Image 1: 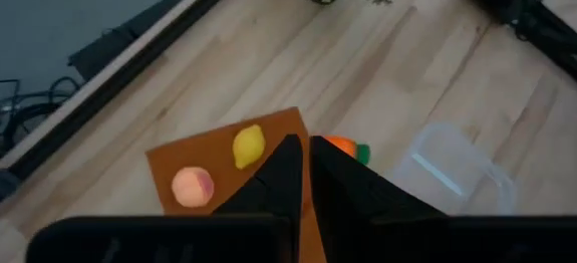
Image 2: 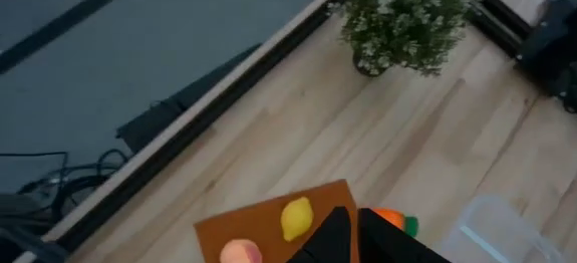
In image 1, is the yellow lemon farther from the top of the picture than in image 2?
No
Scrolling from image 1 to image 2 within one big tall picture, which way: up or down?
Up
